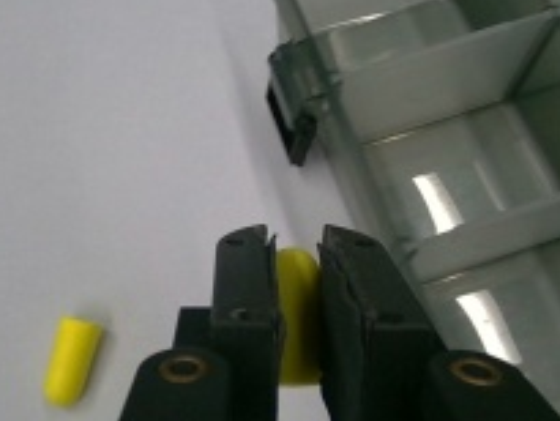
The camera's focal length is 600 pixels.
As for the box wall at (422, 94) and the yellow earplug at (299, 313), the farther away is the box wall.
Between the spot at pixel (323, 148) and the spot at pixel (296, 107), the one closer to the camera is the spot at pixel (296, 107).
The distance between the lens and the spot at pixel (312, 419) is 0.163 metres.
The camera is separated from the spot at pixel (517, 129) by 0.196 metres.
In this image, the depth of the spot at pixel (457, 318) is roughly 0.172 metres.
